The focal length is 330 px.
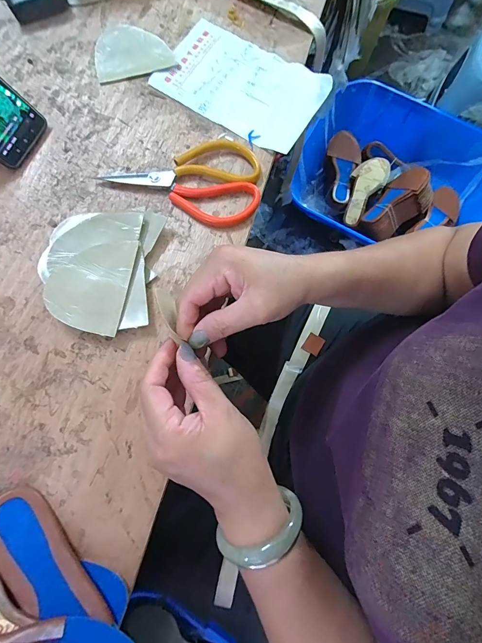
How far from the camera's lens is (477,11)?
1.320m

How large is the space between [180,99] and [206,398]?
391 millimetres

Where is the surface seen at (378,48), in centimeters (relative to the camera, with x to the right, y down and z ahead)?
(55.2, -109.4, 132.5)

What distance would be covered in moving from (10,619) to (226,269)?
33.5 centimetres

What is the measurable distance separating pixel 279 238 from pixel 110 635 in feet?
3.403

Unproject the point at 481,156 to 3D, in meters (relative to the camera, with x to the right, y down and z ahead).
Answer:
(0.743, -0.509, 1.027)

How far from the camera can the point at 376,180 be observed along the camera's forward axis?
1008 millimetres

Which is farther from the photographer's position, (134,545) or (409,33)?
(409,33)

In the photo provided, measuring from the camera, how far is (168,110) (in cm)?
42.0

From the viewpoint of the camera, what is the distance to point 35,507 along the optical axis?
12.47 inches

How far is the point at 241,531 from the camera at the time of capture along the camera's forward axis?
9.39 inches

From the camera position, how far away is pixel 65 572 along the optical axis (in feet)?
0.972

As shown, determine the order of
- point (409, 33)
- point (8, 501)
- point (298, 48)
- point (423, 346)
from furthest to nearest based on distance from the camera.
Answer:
point (409, 33)
point (298, 48)
point (8, 501)
point (423, 346)

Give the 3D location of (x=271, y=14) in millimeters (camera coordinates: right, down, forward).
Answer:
(42, -419, 450)

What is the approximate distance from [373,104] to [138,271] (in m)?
1.082

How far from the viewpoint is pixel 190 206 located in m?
0.383

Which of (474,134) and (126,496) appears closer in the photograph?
(126,496)

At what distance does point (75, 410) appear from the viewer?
34.2cm

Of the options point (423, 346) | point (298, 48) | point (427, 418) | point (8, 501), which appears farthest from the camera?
point (298, 48)

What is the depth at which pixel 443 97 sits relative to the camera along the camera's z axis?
1185mm

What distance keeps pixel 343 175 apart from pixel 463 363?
0.993 meters

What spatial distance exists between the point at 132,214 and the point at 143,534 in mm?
330

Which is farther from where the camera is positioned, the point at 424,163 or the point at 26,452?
the point at 424,163
